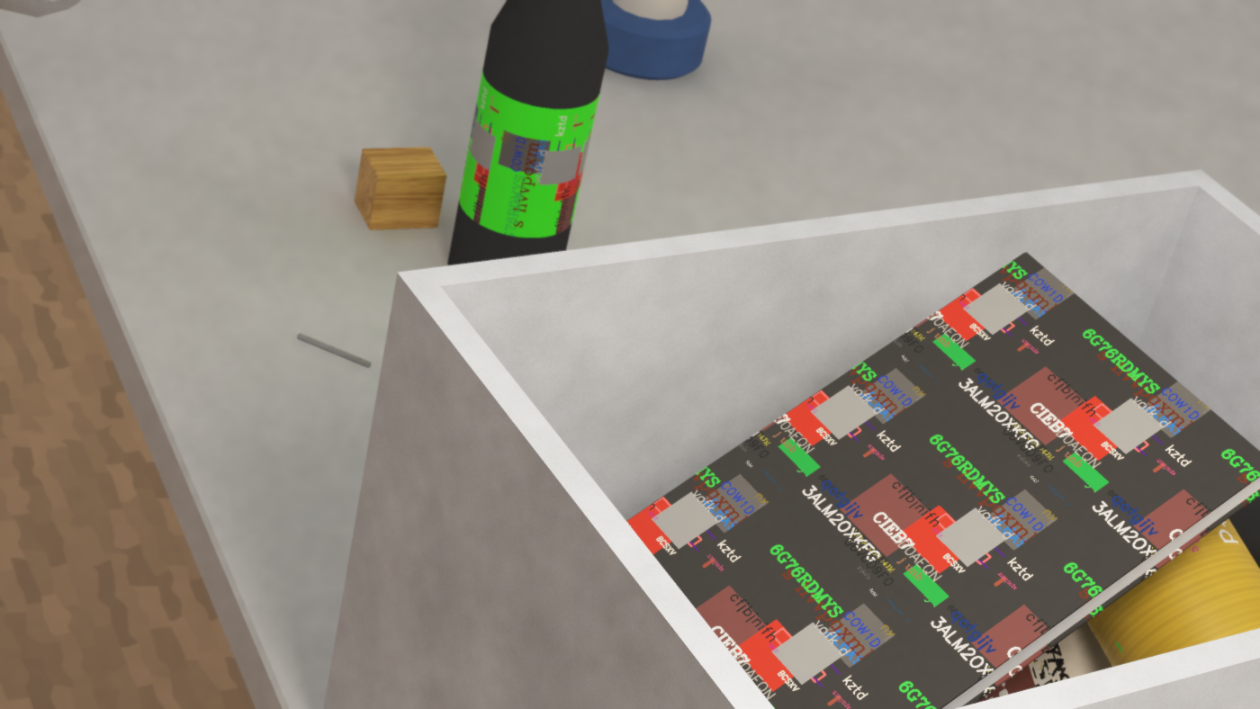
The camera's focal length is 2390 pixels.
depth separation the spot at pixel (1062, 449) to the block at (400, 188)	17.9 inches
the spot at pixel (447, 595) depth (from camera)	32.6 inches
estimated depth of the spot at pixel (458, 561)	32.2 inches
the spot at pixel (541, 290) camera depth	33.6 inches
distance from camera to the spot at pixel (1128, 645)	32.4 inches
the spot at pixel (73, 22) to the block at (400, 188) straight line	10.4 inches
